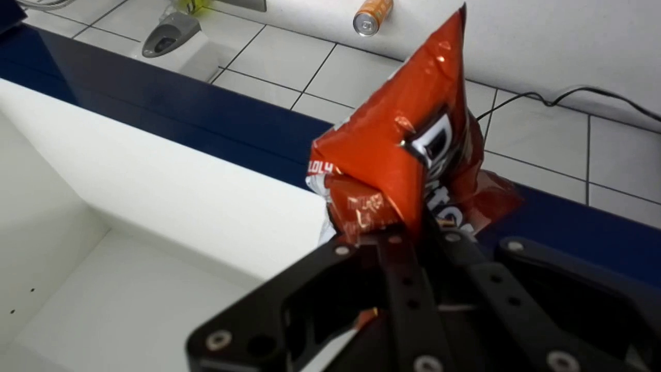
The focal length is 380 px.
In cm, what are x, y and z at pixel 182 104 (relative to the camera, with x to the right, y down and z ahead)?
(-13.1, -7.1, 33.1)

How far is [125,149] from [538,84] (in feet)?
2.650

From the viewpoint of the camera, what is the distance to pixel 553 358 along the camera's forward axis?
0.072m

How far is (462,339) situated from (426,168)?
65 millimetres

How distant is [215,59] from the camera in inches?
32.87

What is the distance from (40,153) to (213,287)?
278mm

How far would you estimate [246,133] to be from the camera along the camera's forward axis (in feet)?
1.018

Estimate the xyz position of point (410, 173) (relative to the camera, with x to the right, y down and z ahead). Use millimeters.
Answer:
(27, -5, 133)

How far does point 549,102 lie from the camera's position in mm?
834

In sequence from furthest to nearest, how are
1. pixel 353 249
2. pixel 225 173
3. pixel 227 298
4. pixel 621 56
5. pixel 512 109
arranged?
pixel 512 109, pixel 621 56, pixel 227 298, pixel 225 173, pixel 353 249

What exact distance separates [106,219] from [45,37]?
10.95 inches

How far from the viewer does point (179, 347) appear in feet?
1.678

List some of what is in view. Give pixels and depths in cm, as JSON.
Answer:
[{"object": "orange bag", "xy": [384, 149], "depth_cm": 13.7}]

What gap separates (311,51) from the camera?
3.035 ft

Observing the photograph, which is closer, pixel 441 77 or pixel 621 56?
pixel 441 77

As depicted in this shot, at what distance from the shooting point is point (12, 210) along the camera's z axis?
0.457 meters

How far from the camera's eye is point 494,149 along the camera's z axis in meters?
0.763

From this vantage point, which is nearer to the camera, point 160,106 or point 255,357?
point 255,357
